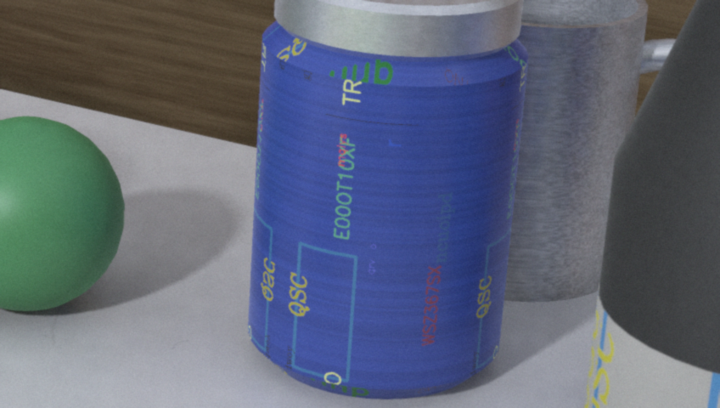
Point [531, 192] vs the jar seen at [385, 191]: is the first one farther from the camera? yes
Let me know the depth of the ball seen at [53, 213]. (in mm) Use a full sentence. The range from the camera to the ball seen at [53, 213] is 554 millimeters.
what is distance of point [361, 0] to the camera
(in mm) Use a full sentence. The picture puts point [361, 0] at a depth of 506 millimeters.
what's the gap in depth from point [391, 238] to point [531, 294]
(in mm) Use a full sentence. Subtracting the depth of point [391, 238] from that of point [531, 294] gives 92 millimeters.
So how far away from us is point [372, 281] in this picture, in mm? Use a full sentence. In this image, the depth of point [372, 281] is roughly 526 millimeters.
